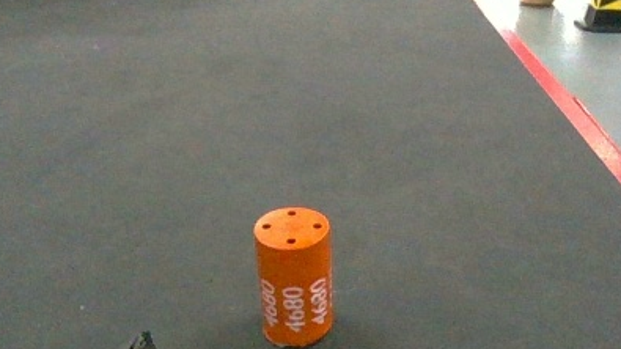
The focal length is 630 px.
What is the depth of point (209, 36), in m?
1.029
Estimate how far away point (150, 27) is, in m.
1.074
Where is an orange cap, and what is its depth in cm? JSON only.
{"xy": [293, 279], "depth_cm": 36.7}
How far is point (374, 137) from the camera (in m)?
0.689
